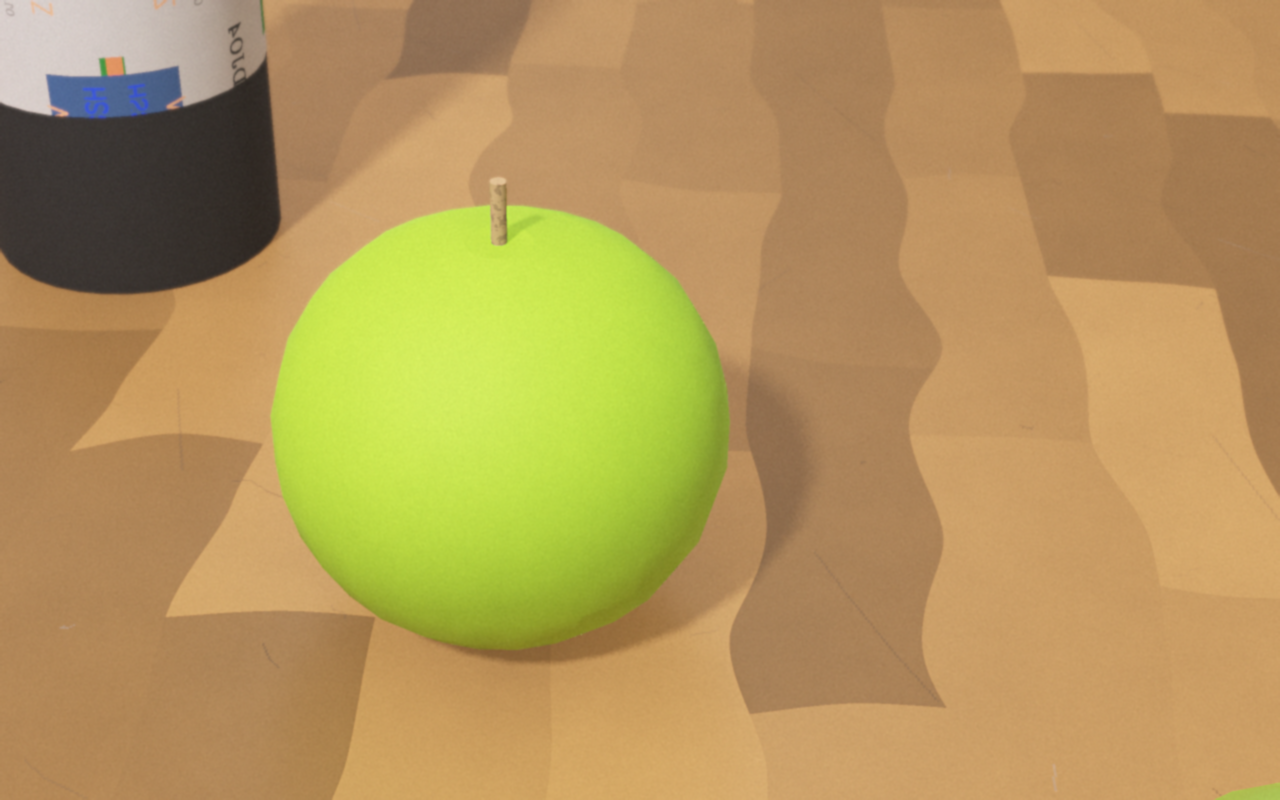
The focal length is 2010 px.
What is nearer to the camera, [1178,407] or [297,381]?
[297,381]

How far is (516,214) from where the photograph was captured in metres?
0.31

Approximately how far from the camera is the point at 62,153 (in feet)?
1.29

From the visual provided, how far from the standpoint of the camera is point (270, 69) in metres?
0.50

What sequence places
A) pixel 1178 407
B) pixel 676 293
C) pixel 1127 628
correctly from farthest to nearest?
pixel 1178 407, pixel 1127 628, pixel 676 293

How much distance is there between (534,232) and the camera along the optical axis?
0.30m

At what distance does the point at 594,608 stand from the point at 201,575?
76 mm

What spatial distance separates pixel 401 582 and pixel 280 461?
2.8cm

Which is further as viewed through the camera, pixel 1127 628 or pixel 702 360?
pixel 1127 628

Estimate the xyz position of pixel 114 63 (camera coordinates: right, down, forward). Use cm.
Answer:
(-10.0, -6.4, 38.3)

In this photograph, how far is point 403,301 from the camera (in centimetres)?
29.1

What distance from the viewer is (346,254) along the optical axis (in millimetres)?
427

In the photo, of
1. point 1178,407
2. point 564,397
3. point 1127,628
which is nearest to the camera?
point 564,397

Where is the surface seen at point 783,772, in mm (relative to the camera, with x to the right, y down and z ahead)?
(22, 56, 301)

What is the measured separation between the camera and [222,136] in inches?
15.90

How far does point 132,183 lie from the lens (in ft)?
1.30

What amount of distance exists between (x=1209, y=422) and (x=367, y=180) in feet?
0.63

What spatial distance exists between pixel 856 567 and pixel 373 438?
0.317 ft

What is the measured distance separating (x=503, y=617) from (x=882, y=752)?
62mm

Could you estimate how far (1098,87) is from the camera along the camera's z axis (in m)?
0.51

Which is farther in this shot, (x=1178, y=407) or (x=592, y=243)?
(x=1178, y=407)

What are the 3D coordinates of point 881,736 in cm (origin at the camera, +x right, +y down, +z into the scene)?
(3.7, 5.2, 30.8)

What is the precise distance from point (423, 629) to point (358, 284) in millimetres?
53
